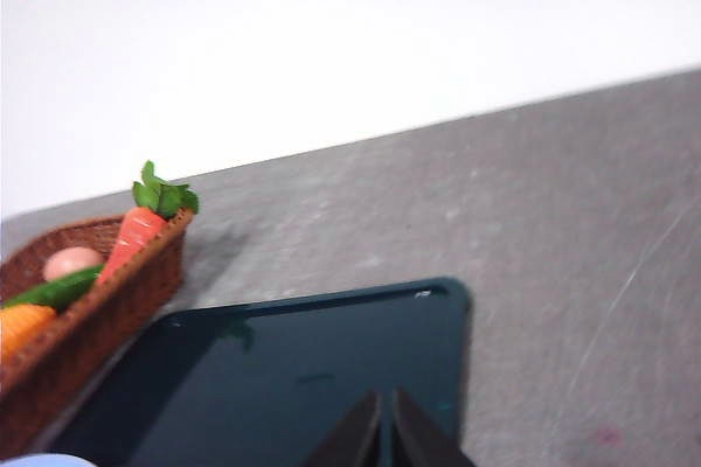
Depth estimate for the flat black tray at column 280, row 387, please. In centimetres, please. Approx. 33.6 centimeters.
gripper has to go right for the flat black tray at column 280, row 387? No.
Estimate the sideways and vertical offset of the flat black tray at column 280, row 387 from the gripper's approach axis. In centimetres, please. Left by 6.6 centimeters, down by 11.4 centimeters.
